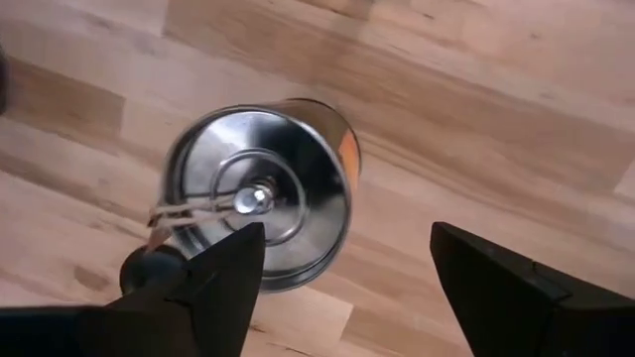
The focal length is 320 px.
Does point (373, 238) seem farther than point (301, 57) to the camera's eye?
Yes

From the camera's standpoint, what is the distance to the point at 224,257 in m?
0.077

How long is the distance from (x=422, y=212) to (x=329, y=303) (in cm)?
9.4

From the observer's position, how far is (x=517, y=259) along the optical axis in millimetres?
76

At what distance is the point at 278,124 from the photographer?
11.8 cm

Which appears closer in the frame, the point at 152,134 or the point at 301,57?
the point at 301,57

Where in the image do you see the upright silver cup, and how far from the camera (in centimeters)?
[260, 193], 11.9 centimeters

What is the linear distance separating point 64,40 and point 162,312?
24.7cm

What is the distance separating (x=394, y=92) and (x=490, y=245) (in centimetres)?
12.6

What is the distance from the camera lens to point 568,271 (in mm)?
202

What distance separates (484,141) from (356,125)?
77mm

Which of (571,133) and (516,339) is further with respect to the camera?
(571,133)

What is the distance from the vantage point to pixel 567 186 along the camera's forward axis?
0.624ft

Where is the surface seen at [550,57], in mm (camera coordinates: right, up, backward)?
(124, 67, -175)

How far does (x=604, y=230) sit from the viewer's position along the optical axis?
0.193 m

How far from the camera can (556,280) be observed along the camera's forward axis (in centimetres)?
6.6

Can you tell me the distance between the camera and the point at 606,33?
16.8 cm

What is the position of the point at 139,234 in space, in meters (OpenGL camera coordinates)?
(-0.140, -0.042, -0.242)
